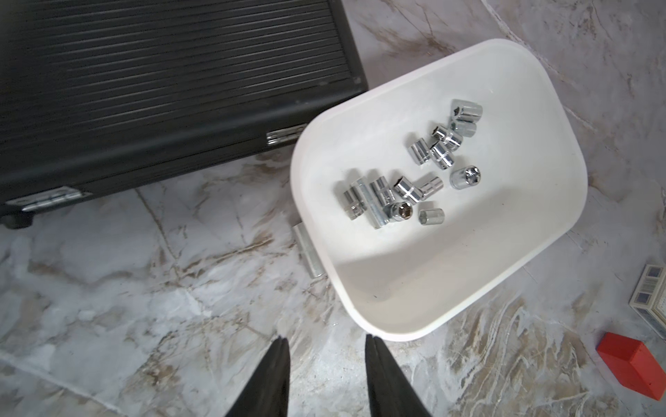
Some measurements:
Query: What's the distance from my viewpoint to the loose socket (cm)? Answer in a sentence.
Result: Its depth is about 20.4 centimetres.
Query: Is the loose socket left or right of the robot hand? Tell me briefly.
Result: Left, that's it.
